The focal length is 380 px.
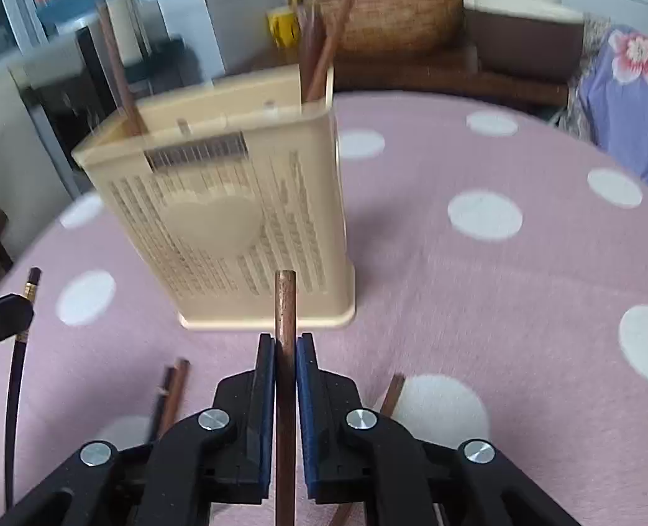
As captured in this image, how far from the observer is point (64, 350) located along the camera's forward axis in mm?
275

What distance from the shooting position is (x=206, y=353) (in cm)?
25.9

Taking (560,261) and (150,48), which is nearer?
(560,261)

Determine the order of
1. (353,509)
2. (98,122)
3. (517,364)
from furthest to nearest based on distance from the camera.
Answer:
(98,122) → (517,364) → (353,509)

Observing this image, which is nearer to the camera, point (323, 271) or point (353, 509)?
point (353, 509)

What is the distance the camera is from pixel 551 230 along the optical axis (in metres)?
0.30

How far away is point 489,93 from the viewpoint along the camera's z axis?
1.985 ft

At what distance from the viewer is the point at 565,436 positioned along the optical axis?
17.5cm

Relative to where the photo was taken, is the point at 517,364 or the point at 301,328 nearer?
the point at 517,364

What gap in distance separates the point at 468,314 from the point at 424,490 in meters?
0.21

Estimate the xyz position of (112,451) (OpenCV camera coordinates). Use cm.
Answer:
(-4.0, 3.7, 5.9)

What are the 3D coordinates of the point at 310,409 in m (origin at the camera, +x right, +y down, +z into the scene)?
(-0.003, 0.033, 0.080)

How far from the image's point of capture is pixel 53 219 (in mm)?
956

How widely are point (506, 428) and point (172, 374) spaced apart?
22.0 cm

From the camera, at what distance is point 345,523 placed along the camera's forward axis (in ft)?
0.55

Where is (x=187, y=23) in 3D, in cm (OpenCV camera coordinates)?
(-33.7, -61.7, 79.7)

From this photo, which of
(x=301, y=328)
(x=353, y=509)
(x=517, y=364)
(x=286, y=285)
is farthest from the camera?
(x=301, y=328)

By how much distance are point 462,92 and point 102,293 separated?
0.67 meters

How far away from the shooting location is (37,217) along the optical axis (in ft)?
2.95

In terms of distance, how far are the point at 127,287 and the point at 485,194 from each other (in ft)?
1.16

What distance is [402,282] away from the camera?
282mm

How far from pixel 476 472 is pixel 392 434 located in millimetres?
19

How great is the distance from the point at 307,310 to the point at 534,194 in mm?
253
